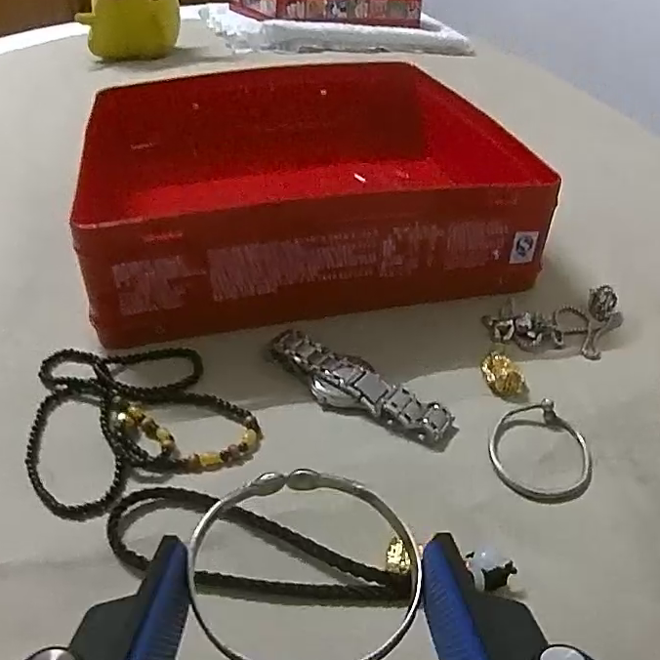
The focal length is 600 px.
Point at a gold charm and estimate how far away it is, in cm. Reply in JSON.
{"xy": [504, 377], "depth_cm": 25.9}
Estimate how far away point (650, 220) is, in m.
0.399
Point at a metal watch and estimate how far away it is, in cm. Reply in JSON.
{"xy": [360, 389], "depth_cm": 25.3}
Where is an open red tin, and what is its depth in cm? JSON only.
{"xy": [316, 262], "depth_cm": 27.6}
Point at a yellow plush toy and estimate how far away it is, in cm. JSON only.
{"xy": [133, 8], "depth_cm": 62.4}
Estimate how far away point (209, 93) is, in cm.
40.7
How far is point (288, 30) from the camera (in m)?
0.687
